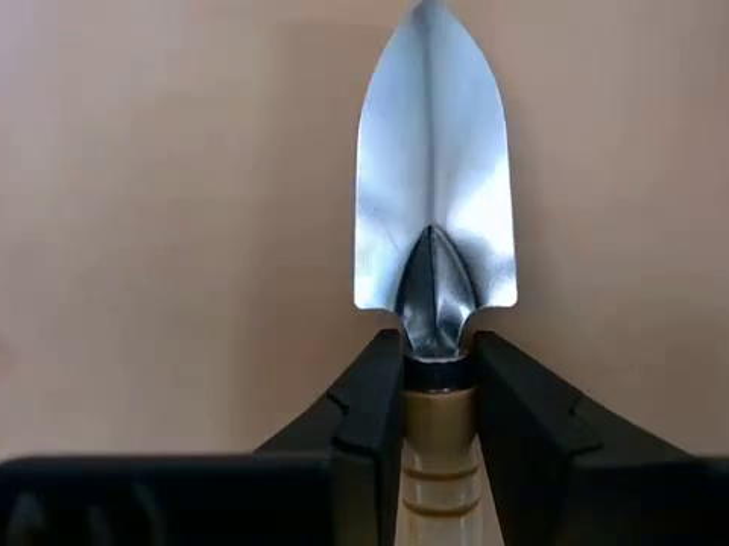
How much distance separates the camera from the blade at (433, 167) (millimetres)? Tell me briefly.
Answer: I'd say 98 mm.
How much distance separates the camera from pixel (580, 72) (millimetres)? Tell me briefly.
Answer: I'd say 103 mm.
How much distance separates the camera from pixel (378, 382) (millimetres)? Tell me briefly.
Answer: I'd say 79 mm.
How much distance separates the camera from pixel (541, 29) (millimetres)? Tell me briefly.
Answer: I'd say 104 mm.
How much distance separates the camera from pixel (59, 70) (millimetres)? Tell me briefly.
Answer: I'd say 121 mm.
How much distance separates the camera from pixel (483, 120) (millimetres)? Tell me briefly.
Answer: I'd say 98 mm.
Need depth of pixel (609, 351) from the camera. Answer in millimetres. Tell me briefly.
Answer: Estimated at 105 mm.
what depth is pixel (32, 90) at
Answer in millimetres. Tell me briefly.
Answer: Around 122 mm.
